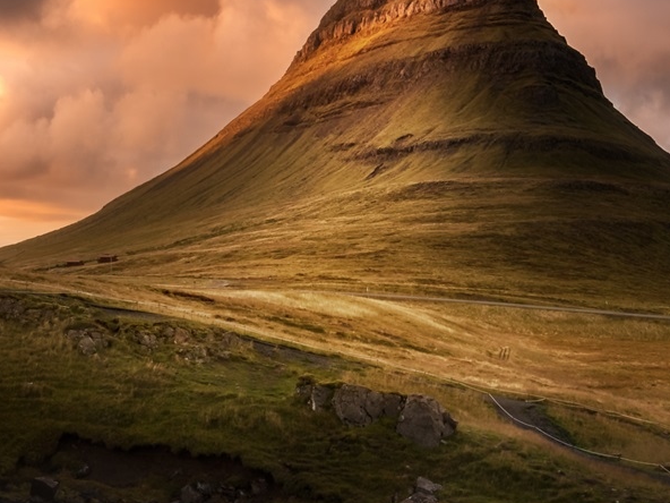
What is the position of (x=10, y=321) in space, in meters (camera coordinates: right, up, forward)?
(-22.08, -4.78, 76.84)

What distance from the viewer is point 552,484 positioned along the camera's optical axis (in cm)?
5743

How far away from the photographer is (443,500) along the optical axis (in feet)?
184

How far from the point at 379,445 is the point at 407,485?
419cm

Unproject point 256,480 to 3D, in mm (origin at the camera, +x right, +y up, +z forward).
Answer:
(-4015, -11709, 57861)

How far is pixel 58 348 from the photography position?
73206 mm

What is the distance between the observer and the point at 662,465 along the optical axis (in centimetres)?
6380

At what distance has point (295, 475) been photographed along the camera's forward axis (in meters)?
58.0

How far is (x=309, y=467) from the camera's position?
59.0 metres

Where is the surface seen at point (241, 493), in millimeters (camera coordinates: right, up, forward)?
(-4685, -12152, 56862)

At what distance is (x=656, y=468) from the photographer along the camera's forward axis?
205 feet

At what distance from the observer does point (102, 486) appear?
190ft

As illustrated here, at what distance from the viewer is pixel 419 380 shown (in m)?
74.2

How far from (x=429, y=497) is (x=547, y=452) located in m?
8.47
